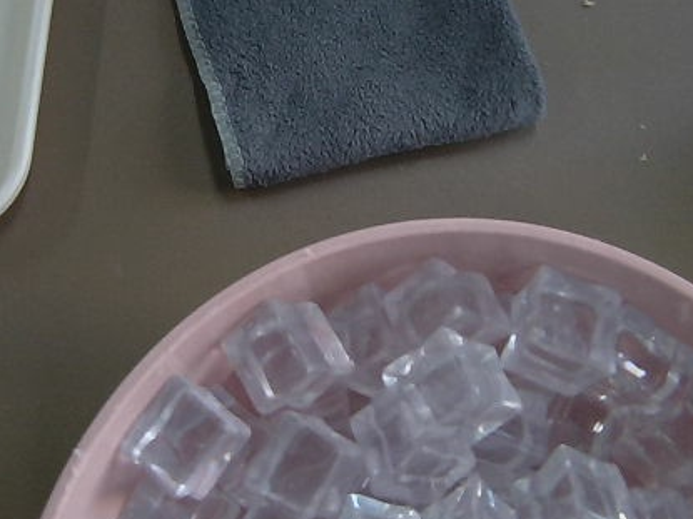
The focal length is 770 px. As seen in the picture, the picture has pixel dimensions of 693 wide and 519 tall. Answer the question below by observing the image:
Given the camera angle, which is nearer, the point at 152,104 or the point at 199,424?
the point at 199,424

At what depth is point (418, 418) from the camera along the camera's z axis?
0.199 meters

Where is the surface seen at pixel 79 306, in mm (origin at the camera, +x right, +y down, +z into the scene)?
(-95, 17, 272)

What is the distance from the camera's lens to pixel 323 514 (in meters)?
0.209

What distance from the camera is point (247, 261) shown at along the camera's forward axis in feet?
0.919

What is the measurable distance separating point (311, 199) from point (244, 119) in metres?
0.039

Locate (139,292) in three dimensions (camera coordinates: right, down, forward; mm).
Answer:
(-74, 12, 274)

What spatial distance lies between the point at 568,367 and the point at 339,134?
0.397 ft

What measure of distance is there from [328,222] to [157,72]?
0.089m

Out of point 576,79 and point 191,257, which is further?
point 576,79

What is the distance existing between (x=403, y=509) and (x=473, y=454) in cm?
2.3

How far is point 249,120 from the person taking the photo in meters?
0.277

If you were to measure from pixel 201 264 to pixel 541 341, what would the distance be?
0.427ft

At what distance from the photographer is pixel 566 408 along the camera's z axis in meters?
0.211

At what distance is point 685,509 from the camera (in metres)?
0.205

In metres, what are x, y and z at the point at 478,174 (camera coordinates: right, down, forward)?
(0.050, -0.032, 0.294)

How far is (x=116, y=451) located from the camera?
18.0 cm

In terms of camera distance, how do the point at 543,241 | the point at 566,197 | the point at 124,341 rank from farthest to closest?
the point at 566,197 > the point at 124,341 > the point at 543,241

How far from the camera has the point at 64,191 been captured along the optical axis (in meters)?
0.279

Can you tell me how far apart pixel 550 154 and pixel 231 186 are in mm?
122

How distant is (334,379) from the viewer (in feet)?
0.665

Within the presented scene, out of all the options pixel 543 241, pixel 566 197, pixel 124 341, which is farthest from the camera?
pixel 566 197

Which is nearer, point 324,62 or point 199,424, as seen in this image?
point 199,424
